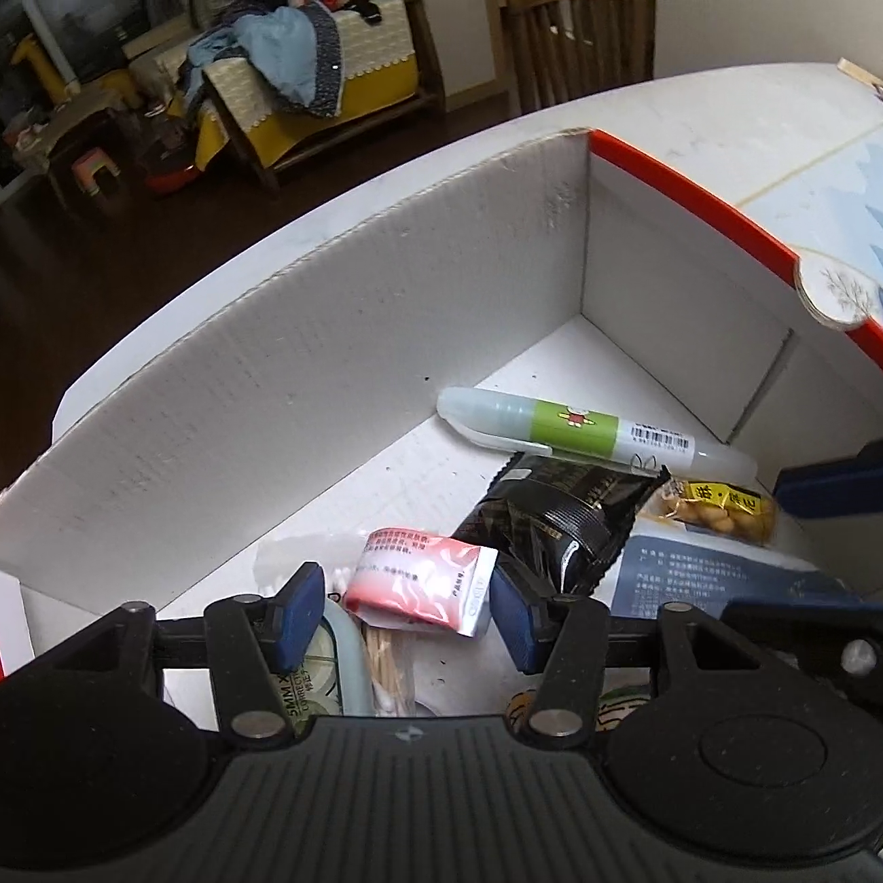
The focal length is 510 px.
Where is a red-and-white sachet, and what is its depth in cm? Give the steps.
Position in the image: (420, 588)
Opposite edges: (408, 630), (428, 532)
Size in pixels = sqrt((428 - 408)**2 + (630 - 532)**2) = 100 px
Physical size ~ 3.3 cm
Depth = focal length * physical size / size in pixels = 510 * 3.3 / 100 = 16.8 cm
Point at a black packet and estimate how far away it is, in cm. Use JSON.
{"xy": [563, 517], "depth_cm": 15.7}
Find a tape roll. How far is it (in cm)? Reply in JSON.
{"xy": [318, 676], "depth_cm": 14.3}
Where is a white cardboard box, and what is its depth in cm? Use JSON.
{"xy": [278, 381], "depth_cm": 16.7}
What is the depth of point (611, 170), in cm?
15.7
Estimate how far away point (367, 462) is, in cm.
22.8
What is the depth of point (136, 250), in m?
1.692
